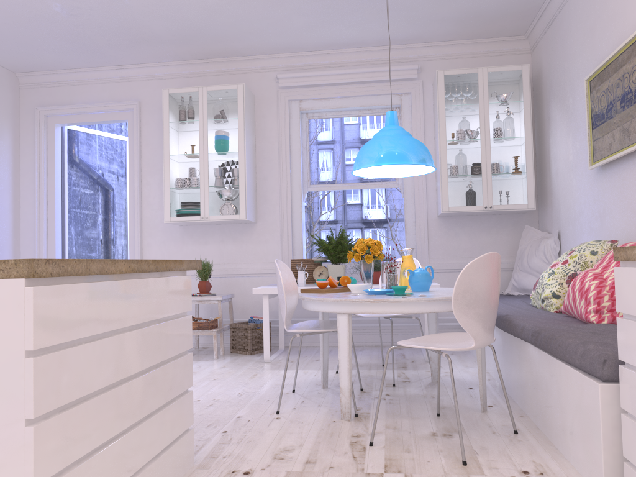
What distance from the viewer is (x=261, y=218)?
558 cm

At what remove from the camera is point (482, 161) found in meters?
4.94

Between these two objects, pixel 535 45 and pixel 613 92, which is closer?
pixel 613 92

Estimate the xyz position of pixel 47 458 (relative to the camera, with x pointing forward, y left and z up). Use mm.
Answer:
(1309, 643, -522)

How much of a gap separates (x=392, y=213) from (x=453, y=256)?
11.4ft

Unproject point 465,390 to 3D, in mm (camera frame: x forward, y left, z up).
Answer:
(3408, -913, -943)

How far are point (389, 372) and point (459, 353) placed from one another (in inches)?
40.6

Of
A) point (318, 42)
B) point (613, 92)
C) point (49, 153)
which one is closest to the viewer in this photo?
point (613, 92)

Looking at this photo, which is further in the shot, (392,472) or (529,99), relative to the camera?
(529,99)

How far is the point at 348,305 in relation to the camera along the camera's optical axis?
2827 mm

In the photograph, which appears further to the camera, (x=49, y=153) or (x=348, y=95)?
(x=49, y=153)

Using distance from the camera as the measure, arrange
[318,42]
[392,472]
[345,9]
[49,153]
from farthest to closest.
[49,153]
[318,42]
[345,9]
[392,472]

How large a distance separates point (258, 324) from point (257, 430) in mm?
2357

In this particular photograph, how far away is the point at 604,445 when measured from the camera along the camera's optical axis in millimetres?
1835

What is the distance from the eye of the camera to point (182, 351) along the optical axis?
2174 millimetres

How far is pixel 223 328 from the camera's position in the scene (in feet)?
16.4

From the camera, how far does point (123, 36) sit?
16.5ft

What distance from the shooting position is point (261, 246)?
5.57m

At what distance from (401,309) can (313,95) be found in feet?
11.1

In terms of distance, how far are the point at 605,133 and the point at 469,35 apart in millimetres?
2208

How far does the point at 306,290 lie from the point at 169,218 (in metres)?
2.35

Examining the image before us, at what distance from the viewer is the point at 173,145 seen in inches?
209

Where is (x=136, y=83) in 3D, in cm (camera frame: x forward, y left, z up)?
(581, 192, 164)
